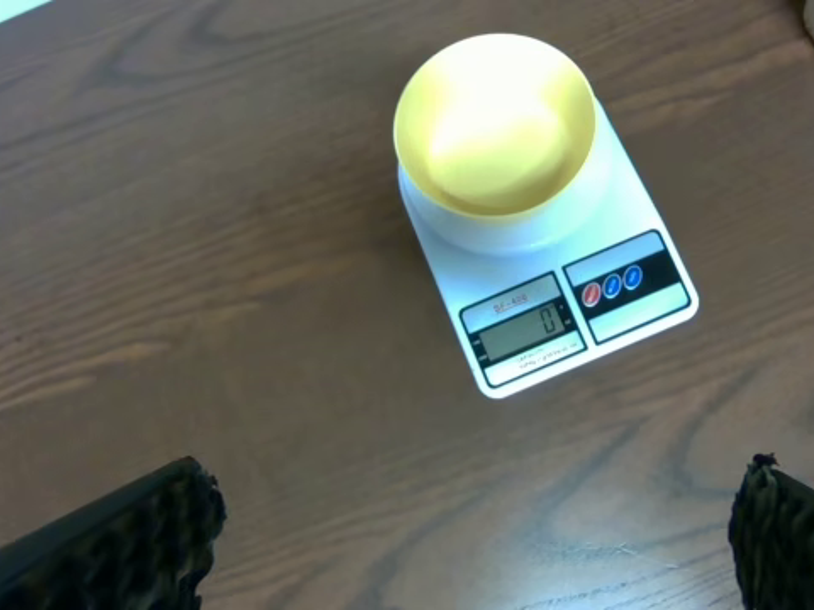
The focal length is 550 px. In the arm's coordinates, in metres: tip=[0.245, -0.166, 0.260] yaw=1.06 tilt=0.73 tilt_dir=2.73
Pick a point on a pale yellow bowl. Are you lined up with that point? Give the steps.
Pale yellow bowl: at (497, 107)
Spot straight below the gripper: (514, 468)
Gap right in the image: about -0.008 m
Gap up in the image: about 0.231 m
Image right, in the arm's axes = (cos(yaw), sin(yaw)) = (cos(1.06), sin(1.06)) = (0.489, 0.872)
Image up, in the arm's axes = (-sin(yaw), cos(yaw)) = (-0.872, 0.489)
Move = gap right * image right + gap up * image up = -0.008 * (0.489, 0.872) + 0.231 * (-0.872, 0.489) = (-0.205, 0.106) m
New position = tip + move = (0.245, -0.166) + (-0.205, 0.106) = (0.040, -0.060) m
Length of the move = sqrt((-0.205)^2 + 0.106^2) = 0.231 m
Lined up (within 0.02 m)? 0.231 >= 0.02, so no
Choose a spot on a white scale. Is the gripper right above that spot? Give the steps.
White scale: at (553, 304)
Spot straight below the gripper: (514, 468)
Gap right in the image: about 0.026 m
Gap up in the image: about 0.103 m
Image right, in the arm's axes = (cos(yaw), sin(yaw)) = (cos(1.06), sin(1.06)) = (0.489, 0.872)
Image up, in the arm's axes = (-sin(yaw), cos(yaw)) = (-0.872, 0.489)
Move = gap right * image right + gap up * image up = 0.026 * (0.489, 0.872) + 0.103 * (-0.872, 0.489) = (-0.077, 0.073) m
New position = tip + move = (0.245, -0.166) + (-0.077, 0.073) = (0.168, -0.093) m
Length of the move = sqrt((-0.077)^2 + 0.073^2) = 0.106 m
Lined up (within 0.02 m)? 0.106 >= 0.02, so no
